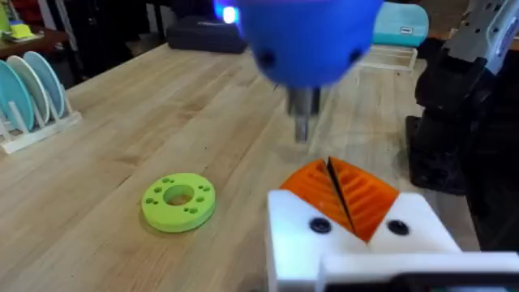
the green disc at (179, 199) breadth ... 8.5 cm
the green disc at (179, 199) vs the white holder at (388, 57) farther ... the white holder
